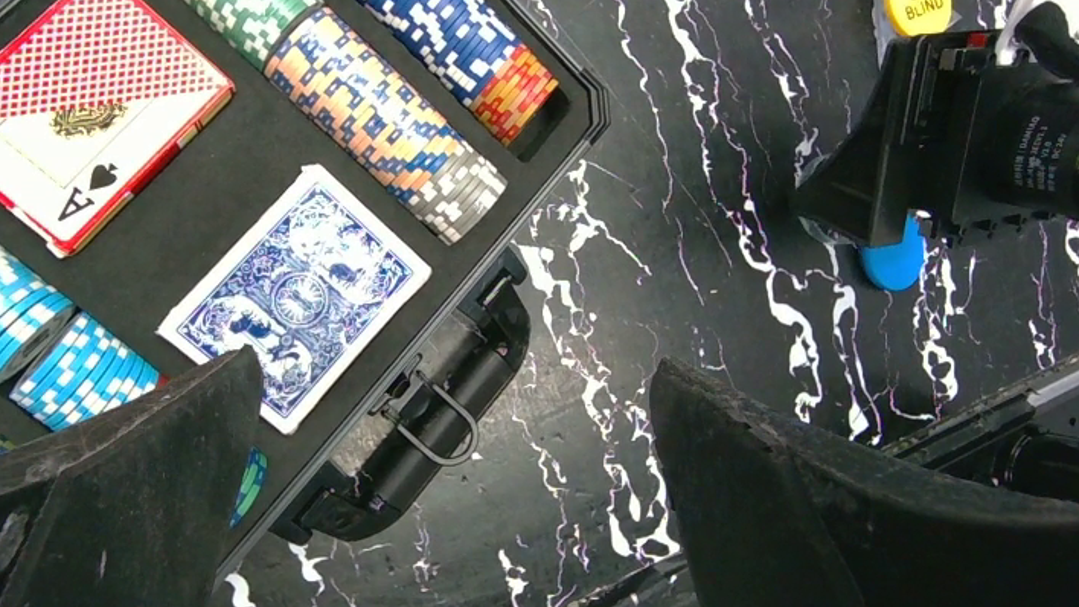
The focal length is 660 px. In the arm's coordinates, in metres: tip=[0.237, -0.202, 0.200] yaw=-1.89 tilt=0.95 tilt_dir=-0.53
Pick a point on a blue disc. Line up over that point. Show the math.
Blue disc: pixel (892, 263)
Spot straight below the gripper: (364, 340)
Error right in the picture ≈ 0.340 m
Error up in the picture ≈ 0.045 m
Picture right, in the arm's axes = (cos(yaw), sin(yaw)) = (cos(-1.89), sin(-1.89)) = (-0.314, -0.949)
Picture up, in the arm's axes = (-sin(yaw), cos(yaw)) = (0.949, -0.314)
Move = error right × picture right + error up × picture up = 0.340 × (-0.314, -0.949) + 0.045 × (0.949, -0.314) = (-0.064, -0.337) m
Goal = tip + move = (0.237, -0.202) + (-0.064, -0.337) = (0.173, -0.539) m
Distance to move = √((-0.064)² + (-0.337)²) = 0.343 m
Lined up to begin with (within 0.02 m)? 0.343 ≥ 0.02, so no
